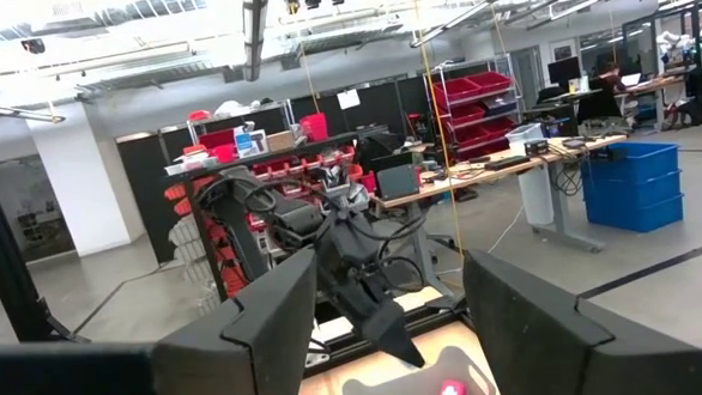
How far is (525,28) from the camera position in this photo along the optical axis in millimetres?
5500

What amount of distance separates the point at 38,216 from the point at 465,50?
6.277 m

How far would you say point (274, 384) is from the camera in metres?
0.069

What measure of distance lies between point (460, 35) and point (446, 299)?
5.549m

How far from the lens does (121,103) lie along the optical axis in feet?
16.670

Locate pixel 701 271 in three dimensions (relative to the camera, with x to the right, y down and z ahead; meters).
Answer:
(2.055, 0.432, 2.231)

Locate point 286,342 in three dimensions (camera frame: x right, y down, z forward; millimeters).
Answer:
(-13, 28, 75)

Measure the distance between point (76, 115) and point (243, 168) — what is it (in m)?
5.557

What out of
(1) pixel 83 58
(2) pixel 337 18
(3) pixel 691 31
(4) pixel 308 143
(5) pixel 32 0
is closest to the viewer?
(4) pixel 308 143

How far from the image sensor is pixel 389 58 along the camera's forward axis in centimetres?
544.2

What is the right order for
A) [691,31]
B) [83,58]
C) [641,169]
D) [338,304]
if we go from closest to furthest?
1. [338,304]
2. [641,169]
3. [83,58]
4. [691,31]

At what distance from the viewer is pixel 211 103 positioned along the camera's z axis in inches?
206.04

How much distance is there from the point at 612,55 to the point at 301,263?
22.595 feet

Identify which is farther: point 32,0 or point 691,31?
point 691,31

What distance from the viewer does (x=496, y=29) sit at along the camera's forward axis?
5.511 meters

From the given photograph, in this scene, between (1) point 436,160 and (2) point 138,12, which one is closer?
(1) point 436,160

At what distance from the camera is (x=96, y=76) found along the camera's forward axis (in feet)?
15.130

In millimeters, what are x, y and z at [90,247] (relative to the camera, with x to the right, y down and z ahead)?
(-3536, 675, 5175)

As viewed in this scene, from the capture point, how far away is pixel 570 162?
305.4cm

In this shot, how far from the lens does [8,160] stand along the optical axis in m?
4.834

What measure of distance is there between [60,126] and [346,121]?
3.741m

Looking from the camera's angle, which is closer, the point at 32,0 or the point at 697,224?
the point at 697,224

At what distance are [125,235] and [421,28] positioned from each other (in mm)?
4940
